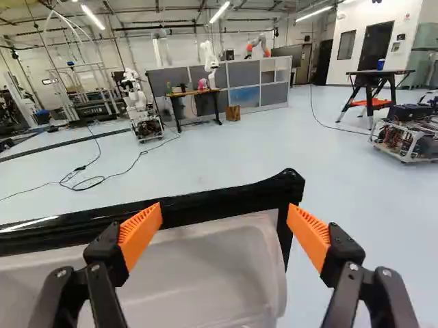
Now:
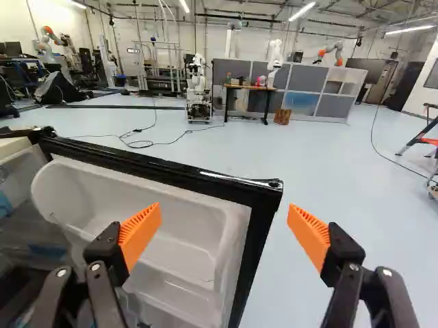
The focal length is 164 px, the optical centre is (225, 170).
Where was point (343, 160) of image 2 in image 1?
[298, 139]
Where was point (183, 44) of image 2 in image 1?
[107, 62]
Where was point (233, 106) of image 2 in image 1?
[182, 114]
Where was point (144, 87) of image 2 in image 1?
[74, 118]
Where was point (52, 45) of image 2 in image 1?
out of view
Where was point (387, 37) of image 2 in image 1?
[297, 23]
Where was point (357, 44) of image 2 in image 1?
[275, 35]
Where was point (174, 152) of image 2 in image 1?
[135, 180]
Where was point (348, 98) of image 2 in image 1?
[283, 83]
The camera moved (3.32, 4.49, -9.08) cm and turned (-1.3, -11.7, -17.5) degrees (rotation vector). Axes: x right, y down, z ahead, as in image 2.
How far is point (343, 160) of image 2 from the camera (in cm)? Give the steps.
Same point in image 1: (298, 139)
Lens distortion: small
Corrected for the turn = (298, 139) rotated by (1.3, 11.7, 17.5) degrees = (350, 163)
Shift in x = 350 − 343 = 7 px, too small to triangulate
Depth by eye ≈ 226.1 cm
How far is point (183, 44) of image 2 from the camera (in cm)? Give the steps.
Same point in image 1: (107, 62)
Lens distortion: small
Corrected for the turn = (107, 62) rotated by (1.3, 11.7, 17.5) degrees = (184, 44)
Shift in x = 184 − 183 = 1 px, too small to triangulate
Depth by eye ≈ 699.3 cm
